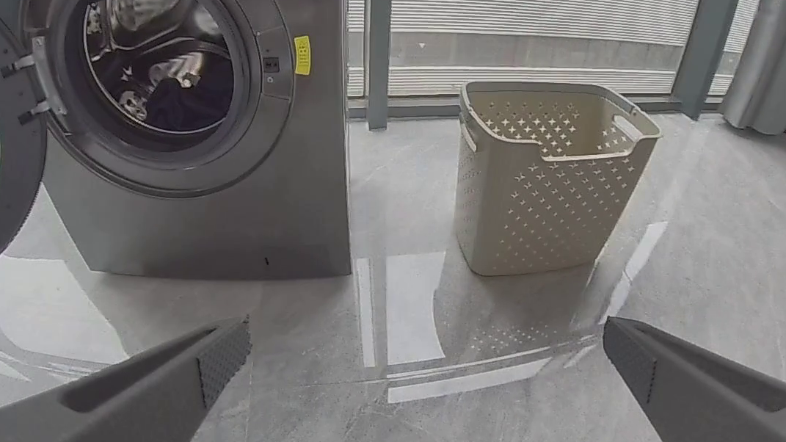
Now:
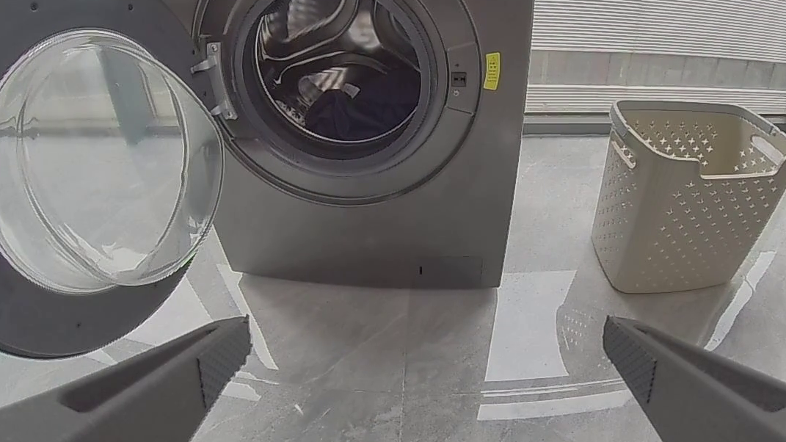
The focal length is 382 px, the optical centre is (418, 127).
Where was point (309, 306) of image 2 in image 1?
[164, 302]
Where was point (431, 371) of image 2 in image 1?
[279, 363]
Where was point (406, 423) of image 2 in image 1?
[253, 416]
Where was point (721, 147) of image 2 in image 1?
[584, 128]
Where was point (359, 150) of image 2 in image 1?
[187, 141]
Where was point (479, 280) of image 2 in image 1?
[331, 269]
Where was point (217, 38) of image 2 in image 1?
[42, 32]
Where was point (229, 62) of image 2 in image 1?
[53, 56]
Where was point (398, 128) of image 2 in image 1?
[221, 117]
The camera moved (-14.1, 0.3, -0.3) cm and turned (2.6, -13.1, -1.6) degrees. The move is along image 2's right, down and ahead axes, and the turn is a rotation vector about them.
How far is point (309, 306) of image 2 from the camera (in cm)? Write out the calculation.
In image 1: (164, 302)
Lens distortion: too large to triangulate
Depth by eye: about 72.3 cm
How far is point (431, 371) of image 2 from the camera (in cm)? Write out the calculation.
In image 1: (279, 363)
Lens distortion: too large to triangulate
Depth by eye: about 59.6 cm
